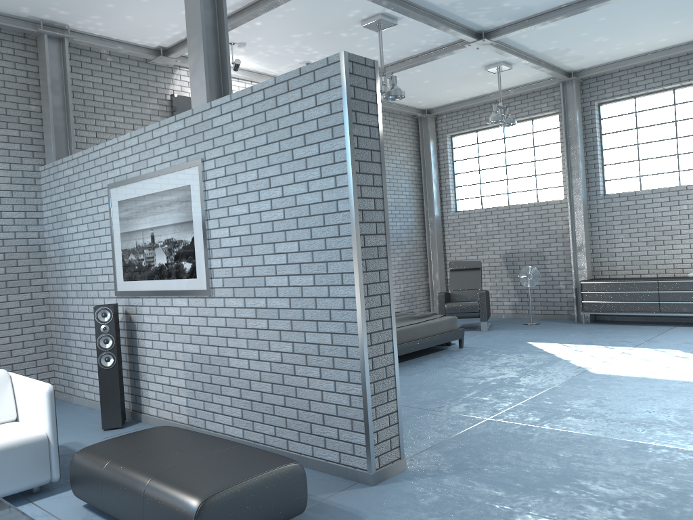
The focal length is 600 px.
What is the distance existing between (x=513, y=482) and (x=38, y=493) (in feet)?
9.35

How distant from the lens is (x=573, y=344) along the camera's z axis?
761cm

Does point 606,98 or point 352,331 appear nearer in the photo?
point 352,331

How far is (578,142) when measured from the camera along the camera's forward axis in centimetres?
952

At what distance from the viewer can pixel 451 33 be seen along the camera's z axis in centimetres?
715

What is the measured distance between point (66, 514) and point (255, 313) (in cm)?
160

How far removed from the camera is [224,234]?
14.1 feet

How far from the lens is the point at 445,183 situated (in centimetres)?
1157

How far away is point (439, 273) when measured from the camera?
11.4 meters

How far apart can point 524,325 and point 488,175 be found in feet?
9.90

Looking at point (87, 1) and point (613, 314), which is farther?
point (613, 314)

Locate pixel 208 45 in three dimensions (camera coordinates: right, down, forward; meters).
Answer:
(-1.04, -1.63, 4.54)

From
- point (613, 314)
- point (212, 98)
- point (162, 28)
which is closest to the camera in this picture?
point (212, 98)

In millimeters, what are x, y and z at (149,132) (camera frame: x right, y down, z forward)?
(-1616, -1045, 4918)

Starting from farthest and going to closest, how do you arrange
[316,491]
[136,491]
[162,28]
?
[162,28] → [316,491] → [136,491]

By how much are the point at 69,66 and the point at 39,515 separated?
4.87 metres

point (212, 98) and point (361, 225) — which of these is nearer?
point (361, 225)

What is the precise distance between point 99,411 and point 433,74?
6622mm

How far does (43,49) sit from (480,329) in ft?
23.2

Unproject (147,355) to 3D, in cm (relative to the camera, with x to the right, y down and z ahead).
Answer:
(-169, 81, 512)

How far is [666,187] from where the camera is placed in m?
9.10

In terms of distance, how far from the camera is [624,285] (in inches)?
352

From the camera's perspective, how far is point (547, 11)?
694cm
